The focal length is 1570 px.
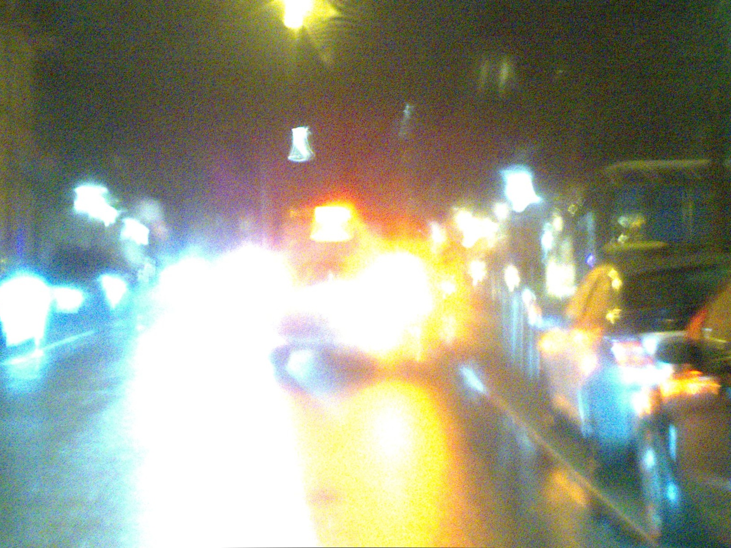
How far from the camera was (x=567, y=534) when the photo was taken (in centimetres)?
856

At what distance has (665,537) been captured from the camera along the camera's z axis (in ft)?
25.8

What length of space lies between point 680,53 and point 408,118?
99.4ft

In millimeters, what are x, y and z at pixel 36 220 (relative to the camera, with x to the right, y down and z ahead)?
(-10101, -1632, 48021)

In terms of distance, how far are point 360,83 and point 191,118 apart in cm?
726

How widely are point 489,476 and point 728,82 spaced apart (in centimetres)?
2293

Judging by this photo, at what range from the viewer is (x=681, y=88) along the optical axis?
31.4 meters

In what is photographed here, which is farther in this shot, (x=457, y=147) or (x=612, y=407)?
(x=457, y=147)

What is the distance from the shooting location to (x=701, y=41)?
3184 cm

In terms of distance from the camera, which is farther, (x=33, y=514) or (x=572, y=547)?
(x=33, y=514)

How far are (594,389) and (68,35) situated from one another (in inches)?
1634

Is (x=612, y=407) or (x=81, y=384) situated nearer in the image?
(x=612, y=407)

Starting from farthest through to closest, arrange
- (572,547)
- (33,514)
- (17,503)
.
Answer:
(17,503) > (33,514) > (572,547)

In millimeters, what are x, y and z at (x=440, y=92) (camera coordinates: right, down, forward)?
(2870, -6940, 60099)

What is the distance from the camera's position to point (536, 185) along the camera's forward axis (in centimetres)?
5166

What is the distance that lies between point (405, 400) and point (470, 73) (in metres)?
47.0

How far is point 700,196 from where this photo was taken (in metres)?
34.6

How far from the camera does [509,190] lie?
51.9 metres

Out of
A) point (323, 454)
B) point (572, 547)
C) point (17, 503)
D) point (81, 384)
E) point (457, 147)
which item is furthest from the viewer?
point (457, 147)

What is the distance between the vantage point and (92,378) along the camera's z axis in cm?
1819

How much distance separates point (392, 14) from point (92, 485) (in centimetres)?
5352

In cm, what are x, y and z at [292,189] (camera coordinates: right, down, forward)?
(-286, -326, 6095)

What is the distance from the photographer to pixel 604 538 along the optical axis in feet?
27.7
